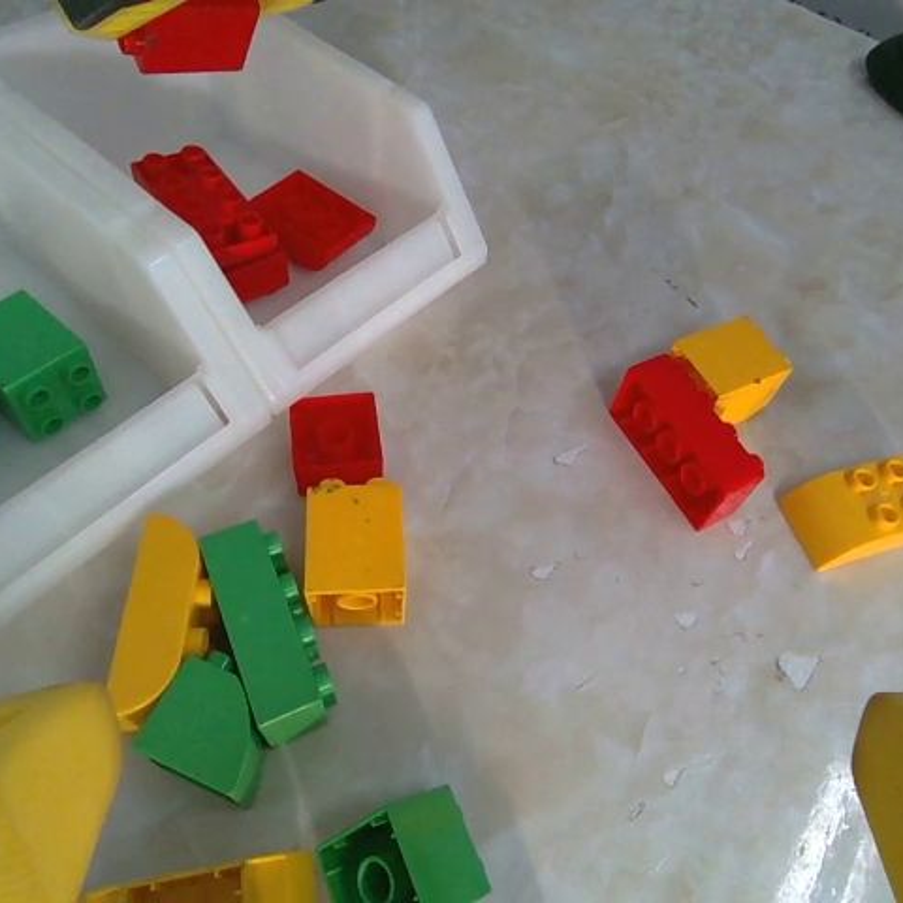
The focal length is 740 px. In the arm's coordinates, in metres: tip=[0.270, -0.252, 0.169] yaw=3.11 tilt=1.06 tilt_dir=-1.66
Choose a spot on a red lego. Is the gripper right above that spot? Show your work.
Red lego: at (685, 439)
Going straight down, the gripper lands at: (427, 852)
Error right in the picture ≈ 0.089 m
Error up in the picture ≈ 0.140 m
Picture right, in the arm's axes = (cos(yaw), sin(yaw)) = (cos(3.11), sin(3.11)) = (-1.000, 0.032)
Picture up, in the arm's axes = (-sin(yaw), cos(yaw)) = (-0.032, -1.000)
Move = error right * picture right + error up * picture up = 0.089 * (-1.000, 0.032) + 0.140 * (-0.032, -1.000) = (-0.093, -0.137) m
Goal = tip + move = (0.270, -0.252) + (-0.093, -0.137) = (0.177, -0.389) m
Distance to move = sqrt((-0.093)^2 + (-0.137)^2) = 0.166 m
Lined up (within 0.02 m)? 0.166 >= 0.02, so no
